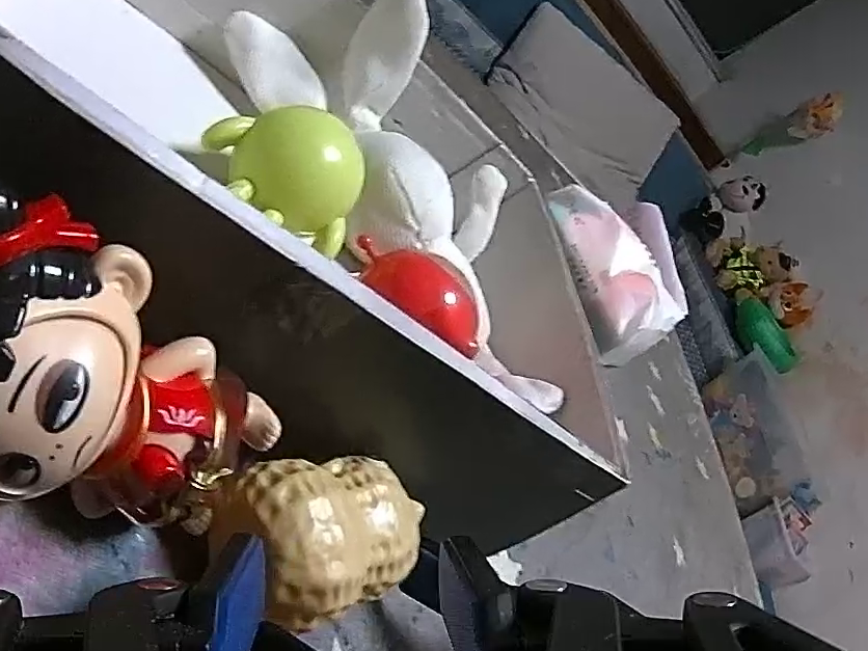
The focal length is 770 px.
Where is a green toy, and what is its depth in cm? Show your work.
Position in the image: (294, 159)
Edges: (229, 118), (354, 201)
Size in pixels = sqrt((354 - 229)^2 + (201 - 118)^2) = 150 px
Real size: about 5.5 cm
Depth = focal length * real size / size in pixels = 770 * 5.5 / 150 = 28.2 cm
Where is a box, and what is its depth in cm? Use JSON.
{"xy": [23, 8], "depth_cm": 24.8}
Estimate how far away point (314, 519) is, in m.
0.187
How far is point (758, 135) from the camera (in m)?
2.591
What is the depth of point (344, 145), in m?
0.271
